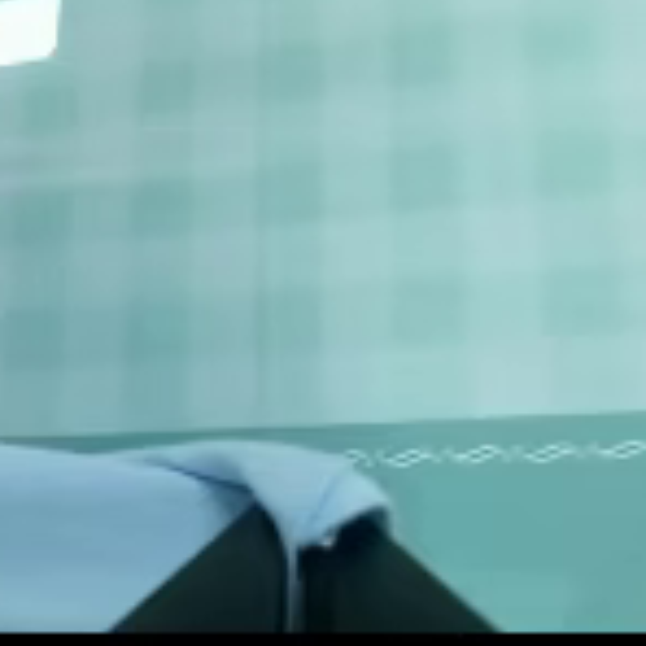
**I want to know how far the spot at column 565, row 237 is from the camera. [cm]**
52.7

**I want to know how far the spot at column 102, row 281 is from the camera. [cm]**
58.5

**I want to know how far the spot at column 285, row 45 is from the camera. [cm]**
60.0

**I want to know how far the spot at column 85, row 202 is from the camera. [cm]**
60.3

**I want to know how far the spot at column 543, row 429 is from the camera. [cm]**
50.0

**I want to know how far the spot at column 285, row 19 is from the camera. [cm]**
60.2

